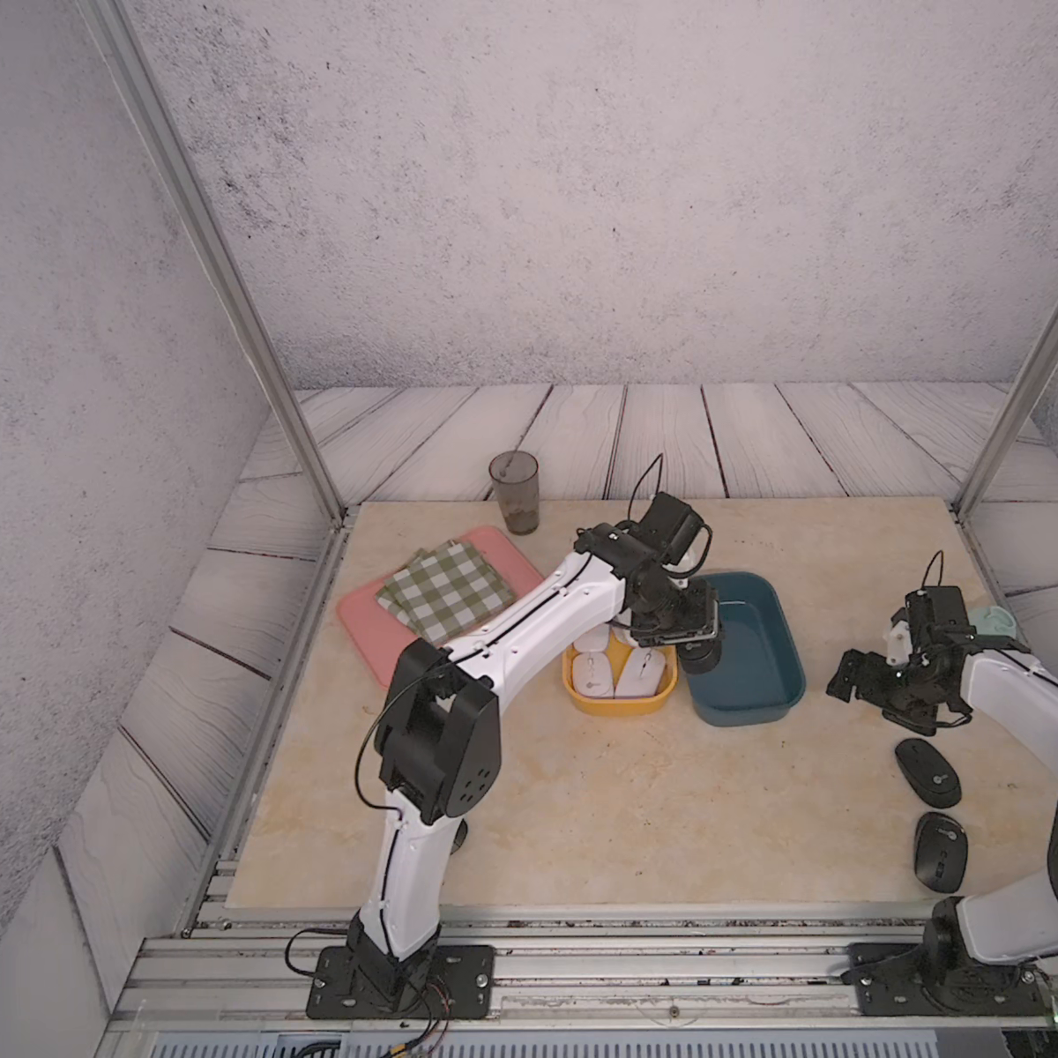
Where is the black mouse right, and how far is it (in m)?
(940, 842), 0.824 m
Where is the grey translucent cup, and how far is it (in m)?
(516, 473), 1.180 m
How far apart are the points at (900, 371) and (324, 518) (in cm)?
105.3
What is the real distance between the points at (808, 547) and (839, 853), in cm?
52.7
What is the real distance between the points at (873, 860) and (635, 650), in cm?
42.2
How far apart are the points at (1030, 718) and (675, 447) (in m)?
0.743
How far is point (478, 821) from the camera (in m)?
0.873
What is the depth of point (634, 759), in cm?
92.4
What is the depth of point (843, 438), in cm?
117.3
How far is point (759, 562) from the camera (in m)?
1.173
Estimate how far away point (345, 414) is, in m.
1.123
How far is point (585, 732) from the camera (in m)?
0.952
